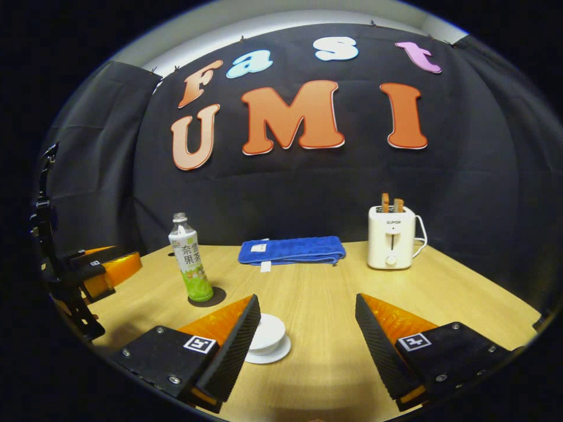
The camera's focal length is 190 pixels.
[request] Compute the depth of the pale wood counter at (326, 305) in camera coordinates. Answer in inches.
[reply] Maybe 11.9 in.
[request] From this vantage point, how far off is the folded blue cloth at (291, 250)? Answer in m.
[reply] It's 0.607 m away.
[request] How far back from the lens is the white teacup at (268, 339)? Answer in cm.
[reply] Roughly 16.3 cm.
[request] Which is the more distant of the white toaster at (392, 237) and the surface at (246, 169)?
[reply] Looks like the surface at (246, 169).
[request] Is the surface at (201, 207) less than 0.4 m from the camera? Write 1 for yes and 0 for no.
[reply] 0
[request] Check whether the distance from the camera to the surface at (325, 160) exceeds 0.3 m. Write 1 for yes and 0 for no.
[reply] 1
